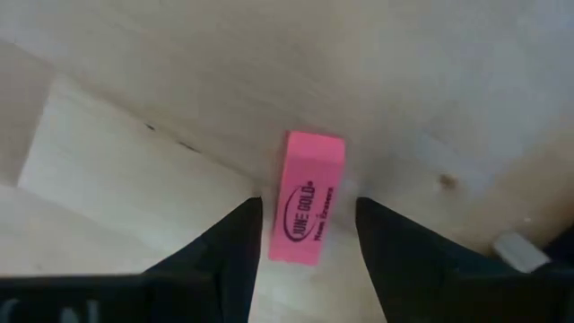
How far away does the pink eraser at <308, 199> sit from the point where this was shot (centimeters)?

10.0

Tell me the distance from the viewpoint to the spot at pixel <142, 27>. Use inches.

3.3

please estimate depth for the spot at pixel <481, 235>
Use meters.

0.114

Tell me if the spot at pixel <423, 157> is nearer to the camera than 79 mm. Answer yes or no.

no

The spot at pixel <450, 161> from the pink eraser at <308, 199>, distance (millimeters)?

51

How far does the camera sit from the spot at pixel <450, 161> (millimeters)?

101

